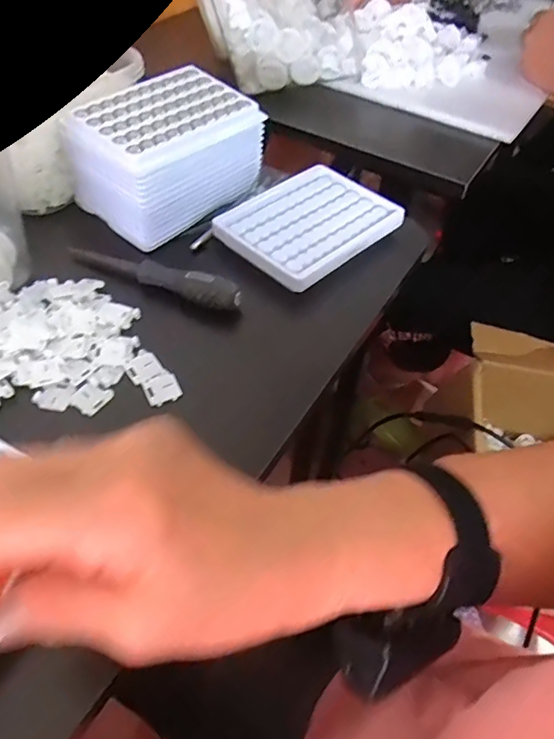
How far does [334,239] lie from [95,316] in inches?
7.51

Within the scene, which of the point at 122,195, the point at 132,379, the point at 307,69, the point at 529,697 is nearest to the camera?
the point at 529,697

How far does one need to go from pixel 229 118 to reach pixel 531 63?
42.2cm

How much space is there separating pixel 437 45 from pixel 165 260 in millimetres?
471

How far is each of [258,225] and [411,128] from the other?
0.28 metres

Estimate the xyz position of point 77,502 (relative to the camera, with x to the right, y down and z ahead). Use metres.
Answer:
(-0.062, 0.041, 0.164)

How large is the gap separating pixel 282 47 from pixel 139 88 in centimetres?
21.0

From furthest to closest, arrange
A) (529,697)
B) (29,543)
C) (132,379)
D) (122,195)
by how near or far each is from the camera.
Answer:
(122,195) > (132,379) > (529,697) > (29,543)

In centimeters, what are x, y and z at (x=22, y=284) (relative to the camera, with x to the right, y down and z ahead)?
(-18.8, -6.3, 39.2)

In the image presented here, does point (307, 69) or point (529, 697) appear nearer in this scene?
point (529, 697)

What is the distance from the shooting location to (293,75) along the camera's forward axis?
1.942 feet

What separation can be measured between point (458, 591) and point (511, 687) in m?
0.04

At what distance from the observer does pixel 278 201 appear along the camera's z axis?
44.9cm

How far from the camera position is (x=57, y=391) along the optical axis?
332 mm

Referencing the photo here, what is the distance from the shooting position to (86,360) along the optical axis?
1.135ft

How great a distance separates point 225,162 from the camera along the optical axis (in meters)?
0.43

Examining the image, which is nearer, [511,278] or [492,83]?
[492,83]

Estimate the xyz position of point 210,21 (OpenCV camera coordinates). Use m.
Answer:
(-0.067, -0.353, 0.539)

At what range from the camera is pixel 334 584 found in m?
0.20

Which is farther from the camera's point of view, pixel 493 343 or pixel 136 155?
pixel 493 343

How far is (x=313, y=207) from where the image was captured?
447 millimetres

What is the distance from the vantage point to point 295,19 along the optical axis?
664 mm

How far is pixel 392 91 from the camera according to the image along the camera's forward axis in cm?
58.8
